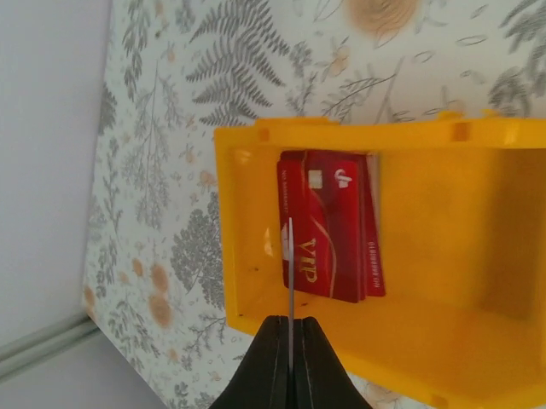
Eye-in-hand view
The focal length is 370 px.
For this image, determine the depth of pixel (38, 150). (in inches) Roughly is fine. The depth is 15 inches.
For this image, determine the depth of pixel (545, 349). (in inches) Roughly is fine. The depth is 6 inches.
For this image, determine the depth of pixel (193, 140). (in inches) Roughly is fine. The depth is 13 inches.
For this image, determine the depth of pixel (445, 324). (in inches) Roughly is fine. The depth is 8 inches.
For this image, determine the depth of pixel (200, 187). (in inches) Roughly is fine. The depth is 13 inches.
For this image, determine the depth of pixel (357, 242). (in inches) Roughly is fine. The depth is 8 inches.
